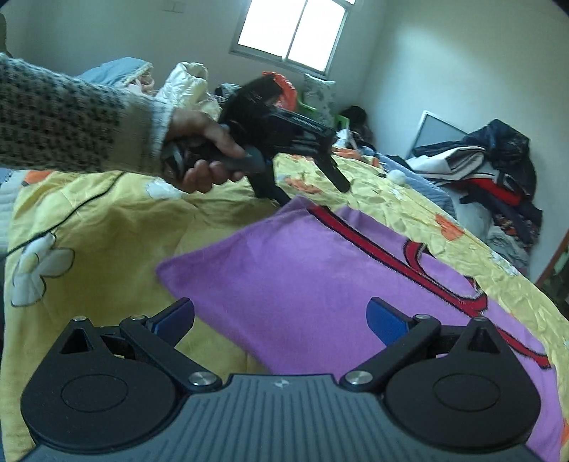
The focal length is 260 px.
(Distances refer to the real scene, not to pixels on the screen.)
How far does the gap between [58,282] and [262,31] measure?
2.46 m

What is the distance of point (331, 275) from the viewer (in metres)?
0.27

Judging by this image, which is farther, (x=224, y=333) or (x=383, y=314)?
(x=224, y=333)

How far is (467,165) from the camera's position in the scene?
4.879 ft

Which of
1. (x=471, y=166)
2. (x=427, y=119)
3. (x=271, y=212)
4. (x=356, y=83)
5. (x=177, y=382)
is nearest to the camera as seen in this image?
(x=177, y=382)

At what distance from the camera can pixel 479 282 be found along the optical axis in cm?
38.1

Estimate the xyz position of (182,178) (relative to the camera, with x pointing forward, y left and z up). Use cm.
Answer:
(26.9, 10.7, 6.5)

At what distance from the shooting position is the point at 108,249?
0.21 metres

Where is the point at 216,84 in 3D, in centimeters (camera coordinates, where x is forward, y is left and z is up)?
(186.7, 54.2, 126.1)

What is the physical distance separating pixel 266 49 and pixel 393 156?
4.799 ft

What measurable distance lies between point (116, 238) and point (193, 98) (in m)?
0.60

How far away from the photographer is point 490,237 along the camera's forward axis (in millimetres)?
1505

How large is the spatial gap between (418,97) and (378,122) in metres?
0.57

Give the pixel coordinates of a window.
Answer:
(294, 32)

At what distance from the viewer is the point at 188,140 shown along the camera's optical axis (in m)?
0.27

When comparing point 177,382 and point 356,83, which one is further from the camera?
point 356,83

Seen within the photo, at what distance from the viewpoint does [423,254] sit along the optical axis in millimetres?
379

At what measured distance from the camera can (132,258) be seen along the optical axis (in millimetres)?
217
